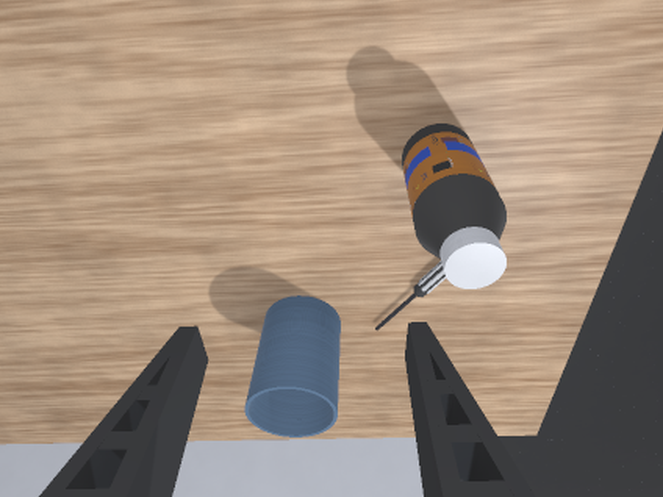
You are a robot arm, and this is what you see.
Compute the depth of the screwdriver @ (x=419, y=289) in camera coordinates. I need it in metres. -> 0.364 metres.
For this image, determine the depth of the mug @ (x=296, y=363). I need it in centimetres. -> 33.2 centimetres.
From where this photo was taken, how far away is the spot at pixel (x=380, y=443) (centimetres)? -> 79.0 centimetres.
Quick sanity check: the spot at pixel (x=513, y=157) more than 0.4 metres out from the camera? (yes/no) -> No.
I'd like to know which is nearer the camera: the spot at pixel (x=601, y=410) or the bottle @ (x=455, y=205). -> The bottle @ (x=455, y=205).
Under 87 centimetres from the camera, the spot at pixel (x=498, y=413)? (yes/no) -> Yes.
